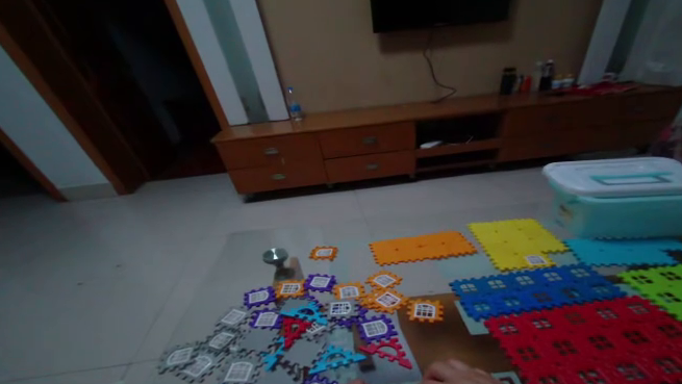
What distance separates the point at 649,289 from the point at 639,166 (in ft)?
1.17

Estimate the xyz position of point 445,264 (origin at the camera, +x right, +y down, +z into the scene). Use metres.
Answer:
(0.194, 0.177, 0.575)

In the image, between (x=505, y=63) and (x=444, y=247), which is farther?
(x=505, y=63)

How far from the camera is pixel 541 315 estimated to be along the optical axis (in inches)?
16.63

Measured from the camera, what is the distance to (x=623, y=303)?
0.43 meters

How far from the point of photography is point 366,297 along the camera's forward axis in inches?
19.91

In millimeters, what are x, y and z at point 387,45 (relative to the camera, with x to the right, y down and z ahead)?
(262, -1014, 1962)

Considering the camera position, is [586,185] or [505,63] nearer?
[586,185]

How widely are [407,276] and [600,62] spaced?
8.023 ft

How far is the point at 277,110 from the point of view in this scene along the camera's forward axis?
2.05 meters

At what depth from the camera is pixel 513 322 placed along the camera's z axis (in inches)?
16.48

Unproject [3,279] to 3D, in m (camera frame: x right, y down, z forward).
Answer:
(-1.538, 0.541, 1.534)

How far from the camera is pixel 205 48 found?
1.84 metres

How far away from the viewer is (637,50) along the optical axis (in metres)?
2.04

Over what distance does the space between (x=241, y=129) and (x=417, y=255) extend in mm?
1751

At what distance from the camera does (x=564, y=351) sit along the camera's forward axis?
36.1cm

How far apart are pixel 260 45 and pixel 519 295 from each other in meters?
1.92

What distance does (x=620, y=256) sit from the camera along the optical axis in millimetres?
540

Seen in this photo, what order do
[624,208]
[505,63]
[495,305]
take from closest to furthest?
[495,305]
[624,208]
[505,63]

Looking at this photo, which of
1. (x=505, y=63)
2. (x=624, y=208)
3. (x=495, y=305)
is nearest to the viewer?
(x=495, y=305)

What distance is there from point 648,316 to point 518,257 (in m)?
0.21

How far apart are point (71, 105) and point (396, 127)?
6.152ft
